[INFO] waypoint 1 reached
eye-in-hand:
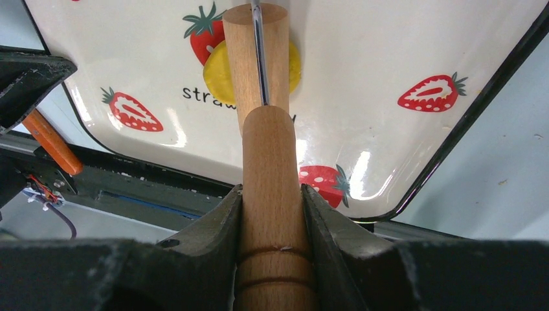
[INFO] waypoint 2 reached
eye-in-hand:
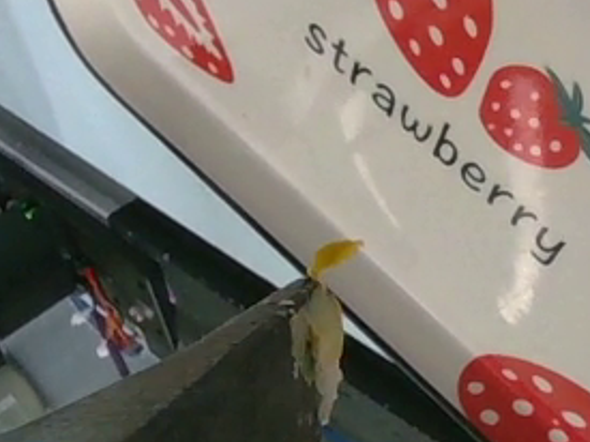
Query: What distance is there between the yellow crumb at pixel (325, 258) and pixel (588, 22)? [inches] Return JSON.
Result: {"estimate_in": 7}
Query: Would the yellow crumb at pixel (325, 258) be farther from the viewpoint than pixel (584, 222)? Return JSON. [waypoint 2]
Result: {"estimate": true}
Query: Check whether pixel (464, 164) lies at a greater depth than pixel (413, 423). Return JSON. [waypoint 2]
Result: {"estimate": false}
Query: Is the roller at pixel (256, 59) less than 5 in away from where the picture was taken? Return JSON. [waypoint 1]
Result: {"estimate": false}
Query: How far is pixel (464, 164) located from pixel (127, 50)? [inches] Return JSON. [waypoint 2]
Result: {"estimate_in": 7}
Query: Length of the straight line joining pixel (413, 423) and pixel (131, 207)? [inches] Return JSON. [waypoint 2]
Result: {"estimate_in": 8}
